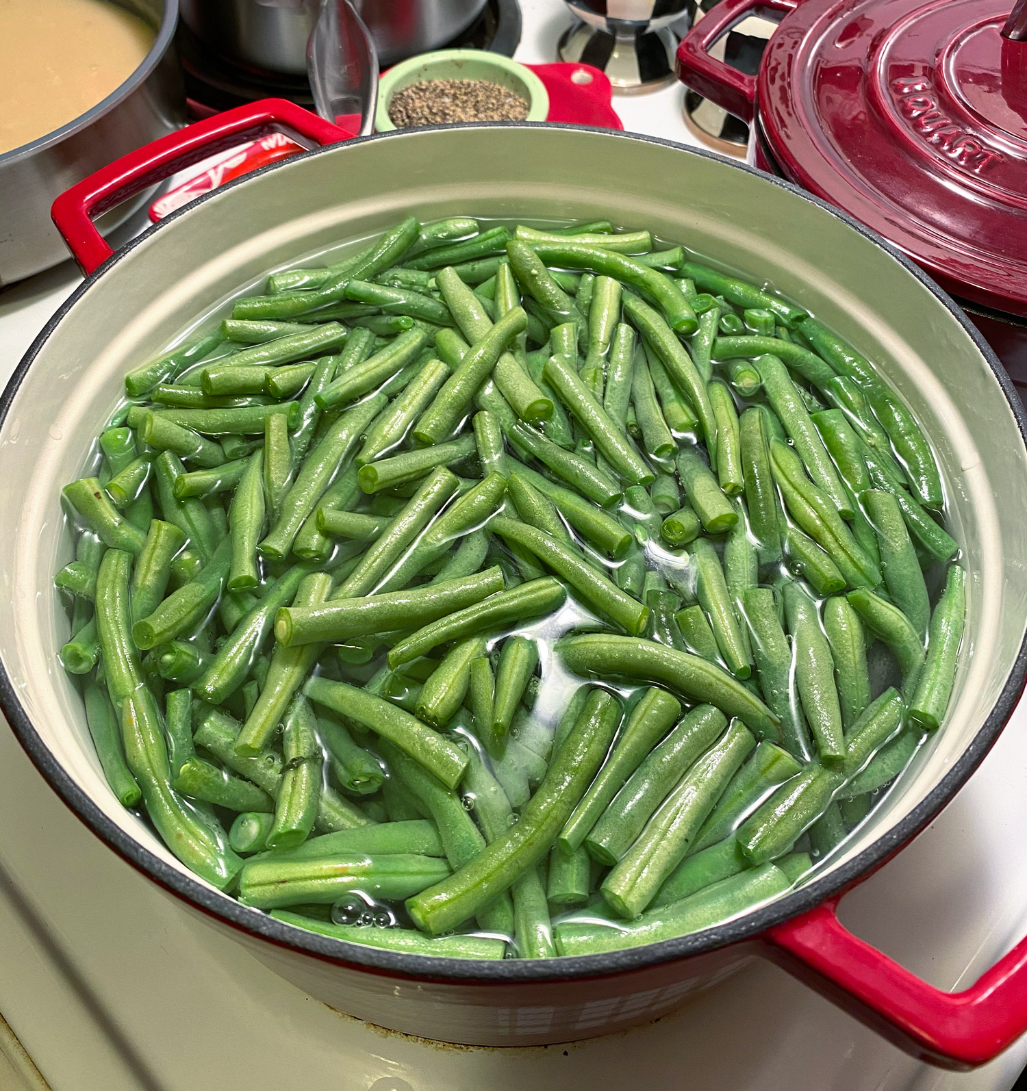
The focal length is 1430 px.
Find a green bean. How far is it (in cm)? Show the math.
Location: (526, 829)
Endpoints: (433, 932), (618, 705)
Size in pixels = sqrt((618 - 433)^2 + (932 - 705)^2) = 293 px
Physical size: about 8.0 cm
Depth = focal length * physical size / size in pixels = 1430 * 8.0 / 293 = 39.0 cm
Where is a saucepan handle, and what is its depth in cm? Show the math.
Location: (170, 163)
Endpoints: (55, 222), (301, 107)
Size in pixels = sqrt((301 - 55)^2 + (222 - 107)^2) = 272 px
Physical size: about 9.1 cm
Depth = focal length * physical size / size in pixels = 1430 * 9.1 / 272 = 47.8 cm
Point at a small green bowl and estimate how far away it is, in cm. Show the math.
Location: (462, 71)
Endpoints: (378, 82), (538, 77)
Size in pixels = sqrt((538 - 378)^2 + (82 - 77)^2) = 160 px
Physical size: about 7.1 cm
Depth = focal length * physical size / size in pixels = 1430 * 7.1 / 160 = 63.5 cm
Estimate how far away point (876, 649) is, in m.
0.44
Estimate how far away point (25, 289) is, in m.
0.60
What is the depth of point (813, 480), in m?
0.46
